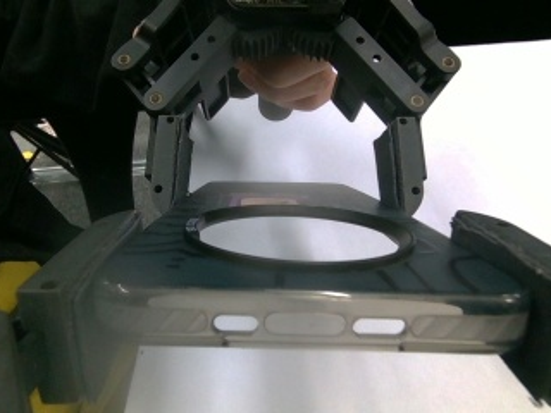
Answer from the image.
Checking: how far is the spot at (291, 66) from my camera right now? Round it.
18 cm.
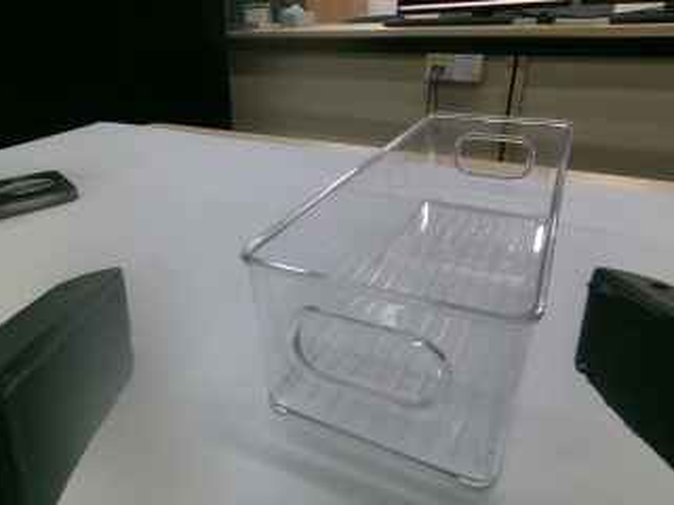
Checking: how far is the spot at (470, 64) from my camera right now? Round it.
141 cm.
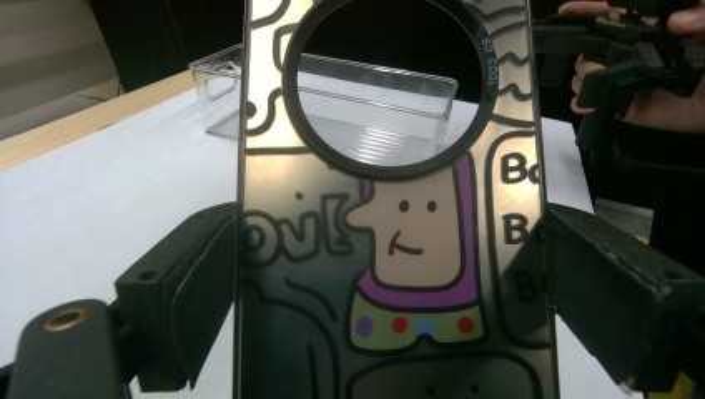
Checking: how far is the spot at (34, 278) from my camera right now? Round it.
23 cm.
